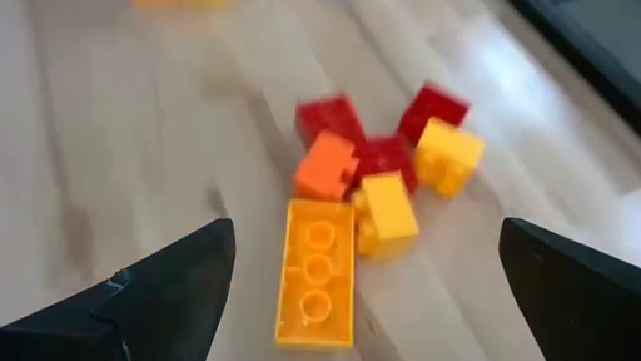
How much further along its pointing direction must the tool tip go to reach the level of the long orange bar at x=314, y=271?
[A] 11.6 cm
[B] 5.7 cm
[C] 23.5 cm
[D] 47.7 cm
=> B
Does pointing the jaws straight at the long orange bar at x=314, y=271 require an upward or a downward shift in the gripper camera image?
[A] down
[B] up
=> A
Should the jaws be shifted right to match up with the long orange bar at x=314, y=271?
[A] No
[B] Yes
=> A
